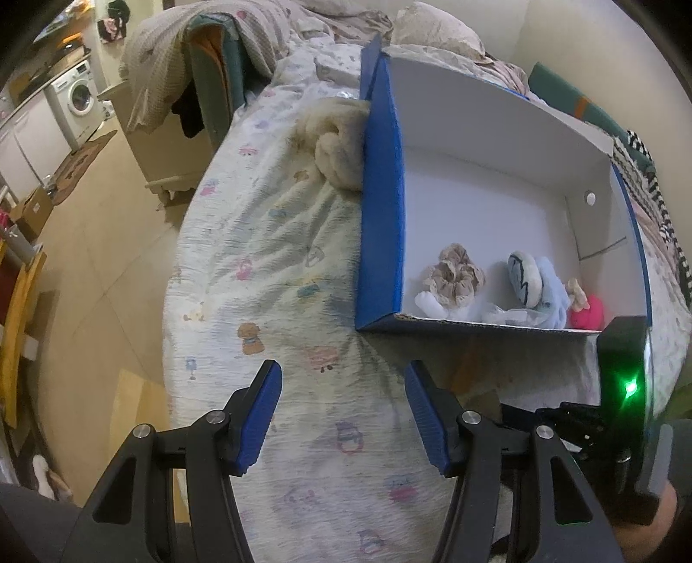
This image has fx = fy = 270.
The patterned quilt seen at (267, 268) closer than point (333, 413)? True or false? false
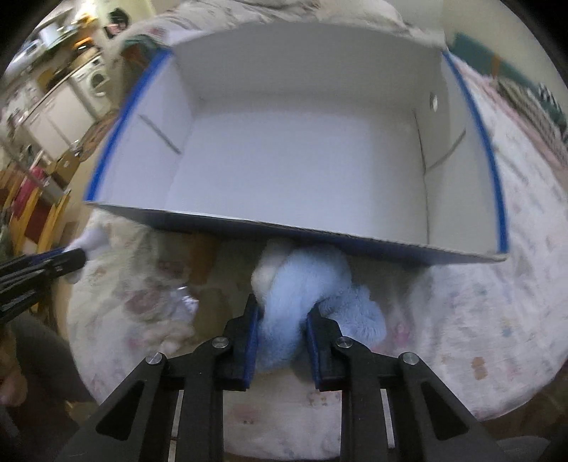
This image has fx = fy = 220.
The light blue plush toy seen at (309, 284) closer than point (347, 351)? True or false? false
